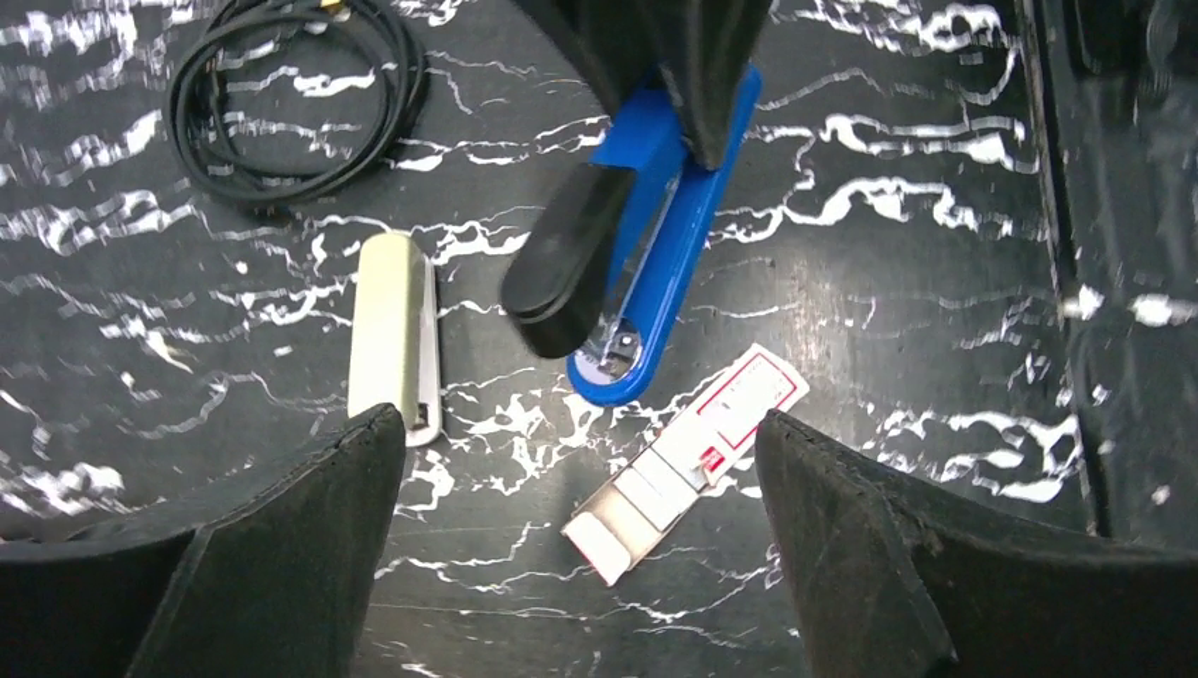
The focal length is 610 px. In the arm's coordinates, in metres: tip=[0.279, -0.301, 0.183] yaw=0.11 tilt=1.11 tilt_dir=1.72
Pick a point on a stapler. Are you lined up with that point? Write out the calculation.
Stapler: at (596, 281)
Spot straight below the gripper: (608, 455)
Offset right in the image ~ 0.002 m
Offset up in the image ~ 0.048 m
Image right, in the arm's axes = (cos(yaw), sin(yaw)) = (cos(0.11), sin(0.11)) = (0.994, 0.110)
Image up, in the arm's axes = (-sin(yaw), cos(yaw)) = (-0.110, 0.994)
Move = offset right * image right + offset up * image up = 0.002 * (0.994, 0.110) + 0.048 * (-0.110, 0.994) = (-0.003, 0.048) m
Goal = tip + move = (0.279, -0.301) + (-0.003, 0.048) = (0.276, -0.253) m
Distance to move = sqrt((-0.003)**2 + 0.048**2) = 0.048 m
Lined up (within 0.02 m)? 0.048 >= 0.02, so no
